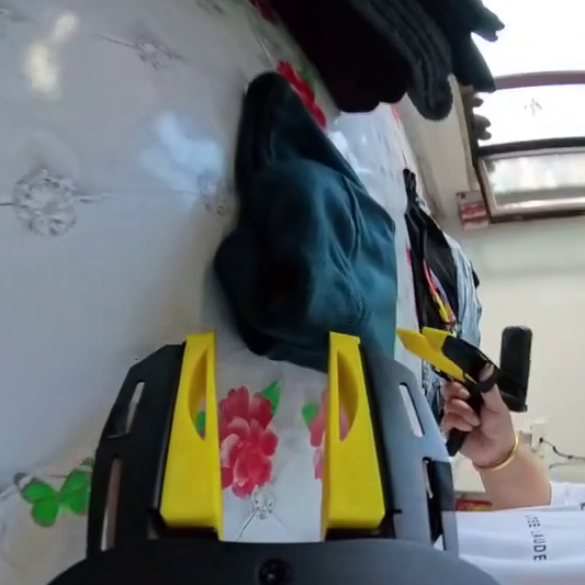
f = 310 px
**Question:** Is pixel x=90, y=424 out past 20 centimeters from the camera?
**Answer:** no

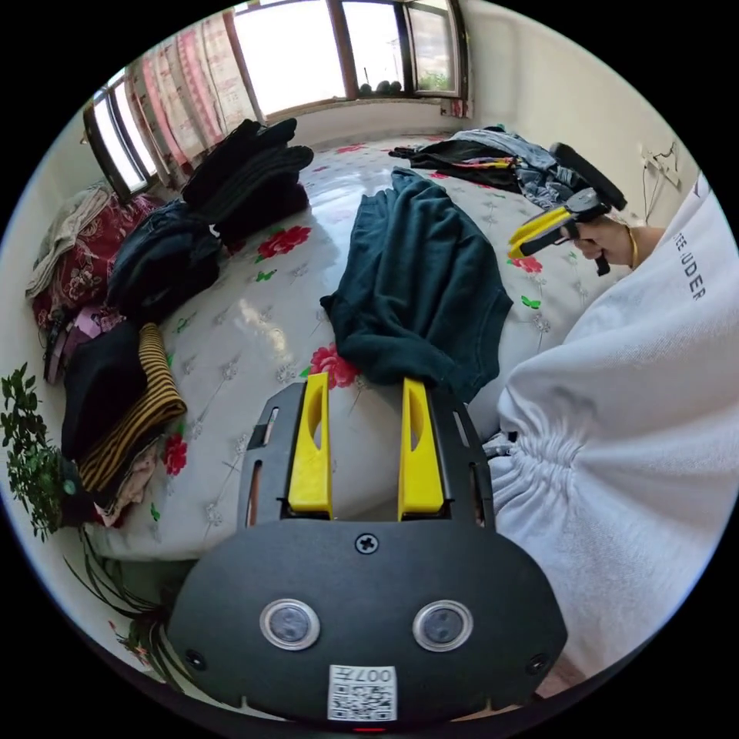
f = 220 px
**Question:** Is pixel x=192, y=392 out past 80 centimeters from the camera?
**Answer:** no

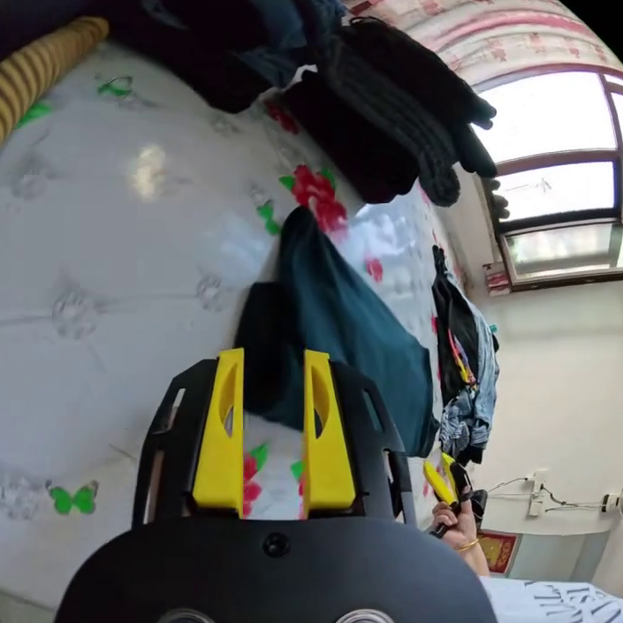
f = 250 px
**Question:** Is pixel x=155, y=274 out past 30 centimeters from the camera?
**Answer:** no

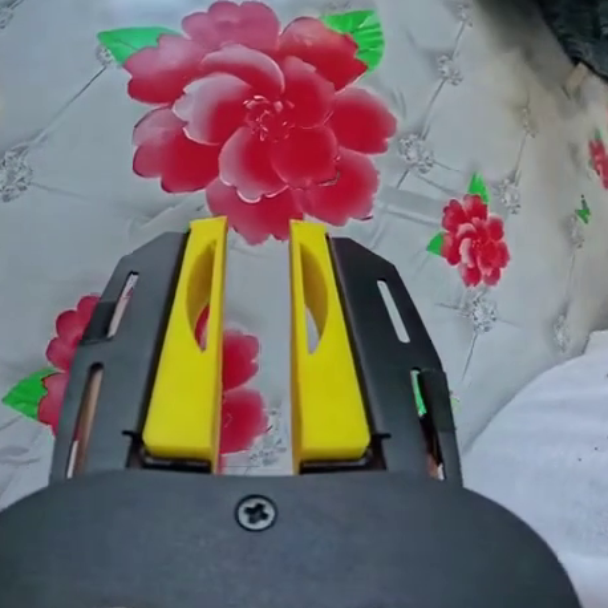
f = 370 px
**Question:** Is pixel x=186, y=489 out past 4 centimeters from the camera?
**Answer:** yes

